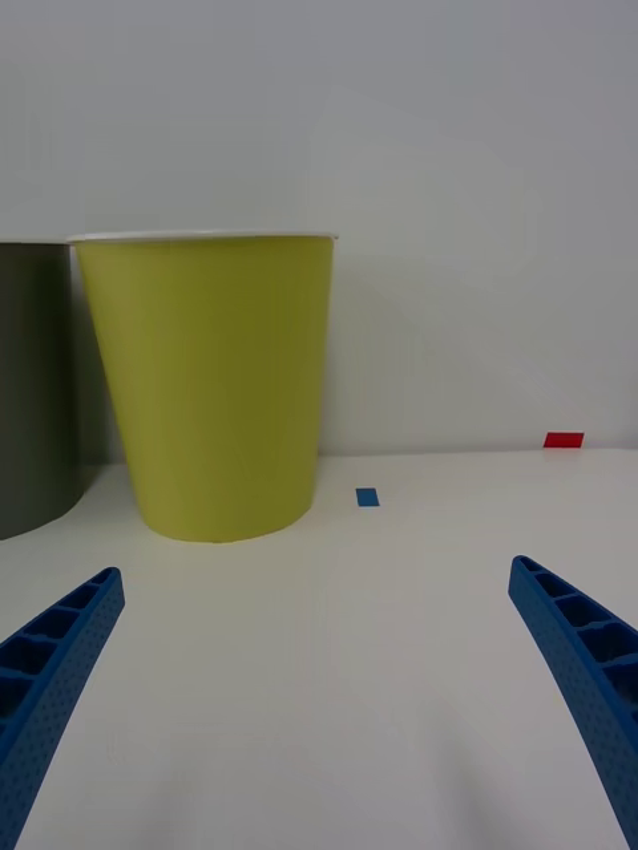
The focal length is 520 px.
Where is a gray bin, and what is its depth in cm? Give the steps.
Location: (39, 429)
Edge pixels: (40, 245), (40, 523)
Apparent size = 523 - 245 = 278 px
True size ≈ 22.5 cm
Distance = focal length * true size / apparent size = 520 * 22.5 / 278 = 42.1 cm
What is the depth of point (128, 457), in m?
0.422
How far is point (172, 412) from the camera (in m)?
0.369
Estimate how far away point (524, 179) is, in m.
0.502
